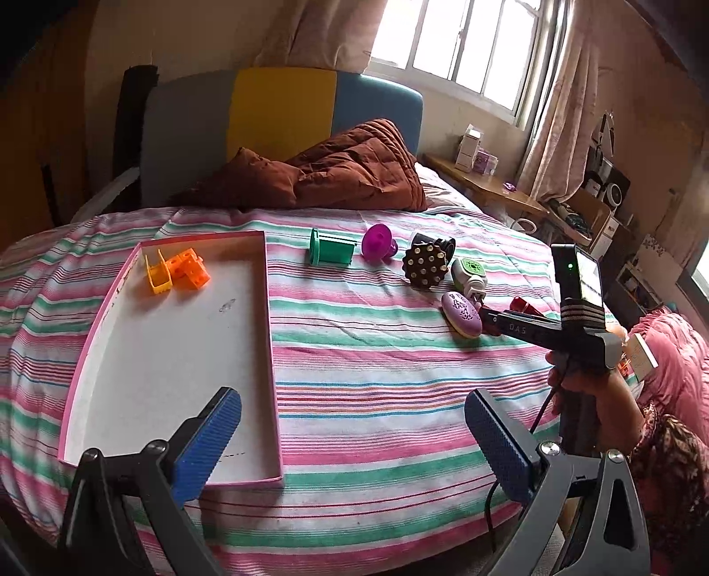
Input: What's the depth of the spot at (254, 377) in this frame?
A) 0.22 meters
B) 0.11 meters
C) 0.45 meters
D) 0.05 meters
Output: A) 0.22 meters
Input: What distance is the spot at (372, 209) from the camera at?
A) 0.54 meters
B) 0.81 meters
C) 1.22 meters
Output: A) 0.54 meters
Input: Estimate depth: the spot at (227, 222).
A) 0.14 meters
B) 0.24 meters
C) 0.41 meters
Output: C) 0.41 meters
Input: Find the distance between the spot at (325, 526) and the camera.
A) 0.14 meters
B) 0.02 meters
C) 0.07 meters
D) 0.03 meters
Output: A) 0.14 meters
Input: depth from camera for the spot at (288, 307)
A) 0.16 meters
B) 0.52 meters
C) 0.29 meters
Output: C) 0.29 meters
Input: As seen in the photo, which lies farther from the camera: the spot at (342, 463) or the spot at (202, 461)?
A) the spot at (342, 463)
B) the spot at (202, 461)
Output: A) the spot at (342, 463)
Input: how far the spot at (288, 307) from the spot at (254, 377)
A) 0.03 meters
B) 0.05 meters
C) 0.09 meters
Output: C) 0.09 meters
